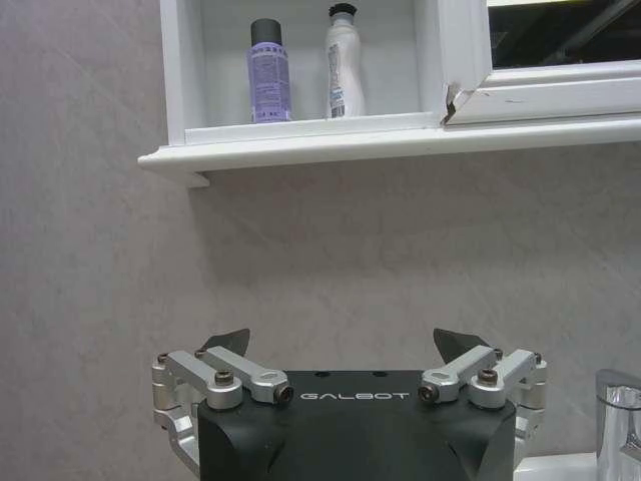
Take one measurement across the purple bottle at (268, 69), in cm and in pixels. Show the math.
Physical span ≈ 4.2 cm
Opposite edges: (248, 71), (287, 68)
Span in the image = sqrt((287 - 248)^2 + (71 - 68)^2) = 39 px
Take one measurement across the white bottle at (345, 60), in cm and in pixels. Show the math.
Physical span ≈ 3.6 cm
Opposite edges: (328, 60), (359, 60)
Span in the image = 359 - 328 = 31 px
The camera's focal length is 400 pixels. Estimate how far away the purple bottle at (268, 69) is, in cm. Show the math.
Depth = focal length * physical span / span in the image = 400 * 4.2 / 39 = 43.1 cm
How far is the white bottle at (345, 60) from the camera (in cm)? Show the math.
Depth = focal length * physical span / span in the image = 400 * 3.6 / 31 = 46.5 cm
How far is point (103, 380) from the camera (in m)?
0.503
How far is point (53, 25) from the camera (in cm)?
51.0
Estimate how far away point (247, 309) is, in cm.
50.1
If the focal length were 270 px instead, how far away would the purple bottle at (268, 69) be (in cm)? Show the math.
Depth = focal length * physical span / span in the image = 270 * 4.2 / 39 = 29.1 cm
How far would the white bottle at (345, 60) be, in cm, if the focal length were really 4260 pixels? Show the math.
Depth = focal length * physical span / span in the image = 4260 * 3.6 / 31 = 494.7 cm
